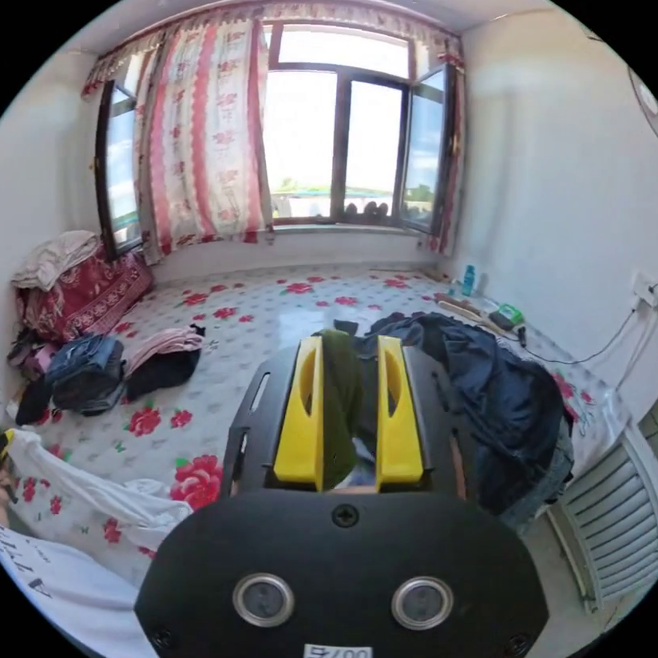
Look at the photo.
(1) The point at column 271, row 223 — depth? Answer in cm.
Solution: The depth is 177.9 centimetres.
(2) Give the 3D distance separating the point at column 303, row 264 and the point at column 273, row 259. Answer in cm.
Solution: It comes to 27.0 centimetres.
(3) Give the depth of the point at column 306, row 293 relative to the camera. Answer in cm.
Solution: The camera is 158.9 centimetres from the point at column 306, row 293.
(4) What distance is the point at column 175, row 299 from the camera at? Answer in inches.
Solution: 59.9 inches from the camera.
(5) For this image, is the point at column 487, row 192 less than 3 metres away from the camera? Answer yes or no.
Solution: yes
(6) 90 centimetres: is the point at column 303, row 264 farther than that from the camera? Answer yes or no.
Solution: yes
